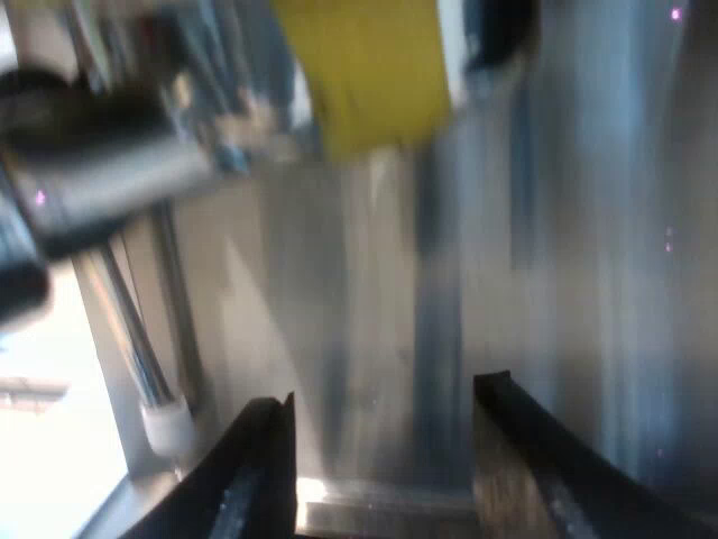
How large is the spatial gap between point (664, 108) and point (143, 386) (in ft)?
0.492

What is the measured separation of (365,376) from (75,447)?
13.2 cm

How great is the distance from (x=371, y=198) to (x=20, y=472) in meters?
0.176

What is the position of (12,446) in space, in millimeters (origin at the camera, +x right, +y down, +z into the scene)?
(-179, 82, 347)

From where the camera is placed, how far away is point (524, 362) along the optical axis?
17.0 cm

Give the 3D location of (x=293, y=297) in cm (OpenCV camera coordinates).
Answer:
(-2.0, 0.4, 17.7)

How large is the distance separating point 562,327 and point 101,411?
0.623ft

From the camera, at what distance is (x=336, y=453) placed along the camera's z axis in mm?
201

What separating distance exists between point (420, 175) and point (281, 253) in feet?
0.136

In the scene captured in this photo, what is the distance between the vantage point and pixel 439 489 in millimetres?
198

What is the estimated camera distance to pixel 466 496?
196 mm

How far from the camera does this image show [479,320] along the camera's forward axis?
167 mm

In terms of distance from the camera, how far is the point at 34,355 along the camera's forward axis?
372 millimetres

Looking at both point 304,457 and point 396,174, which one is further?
point 304,457

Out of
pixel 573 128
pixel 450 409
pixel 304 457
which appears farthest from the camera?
pixel 304 457

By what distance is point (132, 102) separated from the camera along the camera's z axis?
0.083 meters

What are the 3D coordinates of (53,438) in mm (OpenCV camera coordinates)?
(-119, 59, 261)

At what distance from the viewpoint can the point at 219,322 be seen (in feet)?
0.615

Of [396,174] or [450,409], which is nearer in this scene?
[396,174]

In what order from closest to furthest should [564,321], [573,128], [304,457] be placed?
[573,128]
[564,321]
[304,457]

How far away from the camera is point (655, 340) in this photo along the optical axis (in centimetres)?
15.9

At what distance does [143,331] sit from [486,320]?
93 mm

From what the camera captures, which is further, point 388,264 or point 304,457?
point 304,457
